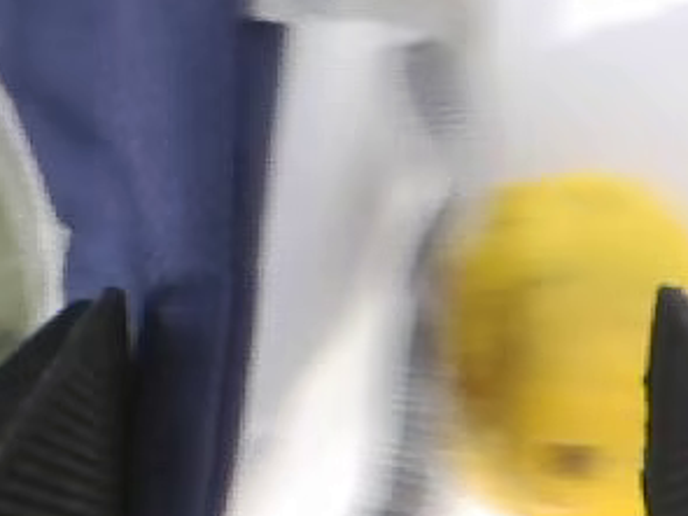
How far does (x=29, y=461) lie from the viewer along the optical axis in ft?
0.304

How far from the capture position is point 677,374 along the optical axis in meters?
0.110

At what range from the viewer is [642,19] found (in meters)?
0.261

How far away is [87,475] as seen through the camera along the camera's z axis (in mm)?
107

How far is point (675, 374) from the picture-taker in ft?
0.363
